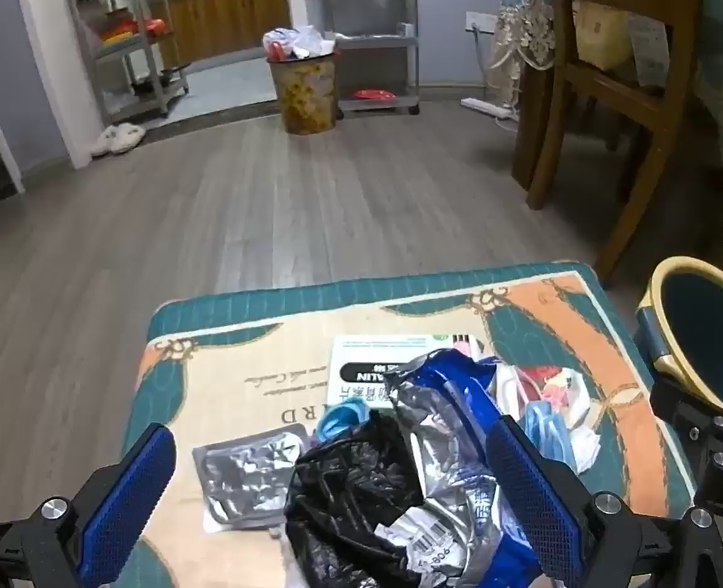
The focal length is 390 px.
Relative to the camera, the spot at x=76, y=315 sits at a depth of 28.6 inches.
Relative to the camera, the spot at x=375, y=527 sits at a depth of 7.3 inches.
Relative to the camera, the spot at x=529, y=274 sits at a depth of 16.4 inches.
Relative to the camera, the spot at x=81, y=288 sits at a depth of 31.2 inches.
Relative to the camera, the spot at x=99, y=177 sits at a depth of 50.4 inches.
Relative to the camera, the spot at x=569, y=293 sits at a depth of 15.5 inches.
